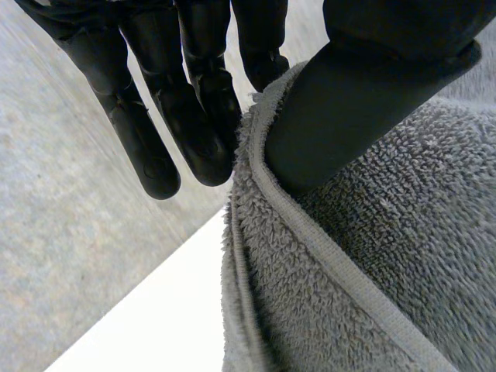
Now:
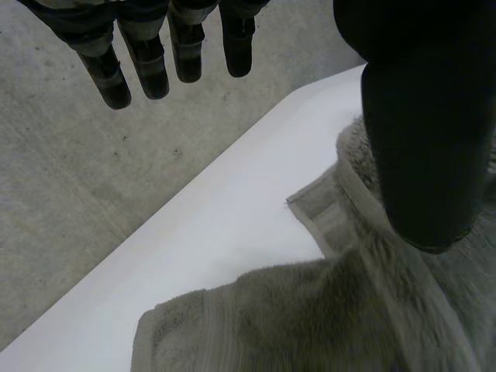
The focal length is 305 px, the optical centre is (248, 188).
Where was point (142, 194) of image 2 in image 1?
[197, 206]
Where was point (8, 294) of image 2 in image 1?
[95, 285]
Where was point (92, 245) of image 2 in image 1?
[157, 248]
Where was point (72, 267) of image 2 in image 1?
[141, 266]
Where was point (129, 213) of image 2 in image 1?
[186, 222]
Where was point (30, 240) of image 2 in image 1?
[112, 243]
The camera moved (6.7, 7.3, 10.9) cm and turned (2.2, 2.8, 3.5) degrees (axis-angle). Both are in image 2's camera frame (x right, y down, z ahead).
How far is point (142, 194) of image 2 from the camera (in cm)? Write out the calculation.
Same point in image 1: (197, 206)
Lens distortion: small
With the camera's turn undone = (197, 206) rotated by (-2.2, -2.8, -3.5) degrees = (183, 222)
Shift in x = 183 - 142 = 41 px
Pixels from centre = 183 - 248 = -65 px
Depth = (focal length * move right - pixels from centre * move ahead) / shift = (305 * 6.7 - (-65) * 10.9) / 41 = (2043.5 - (-708.5)) / 41 = 2752 / 41 = 67.1 cm
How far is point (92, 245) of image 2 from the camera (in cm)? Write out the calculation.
Same point in image 1: (157, 248)
Lens distortion: small
With the camera's turn undone = (157, 248) rotated by (-2.2, -2.8, -3.5) degrees = (144, 267)
Shift in x = 144 - 92 = 52 px
Pixels from centre = 144 - 248 = -104 px
Depth = (focal length * move right - pixels from centre * move ahead) / shift = (305 * 6.7 - (-104) * 10.9) / 52 = (2043.5 - (-1133.6)) / 52 = 3177.1 / 52 = 61.1 cm
